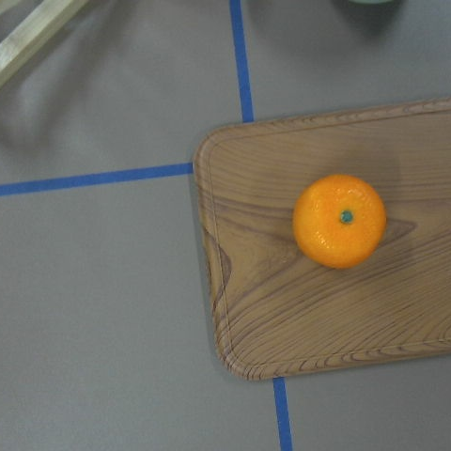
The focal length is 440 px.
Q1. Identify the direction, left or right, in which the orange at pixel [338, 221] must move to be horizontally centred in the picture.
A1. left

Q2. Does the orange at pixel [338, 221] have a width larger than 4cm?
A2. yes

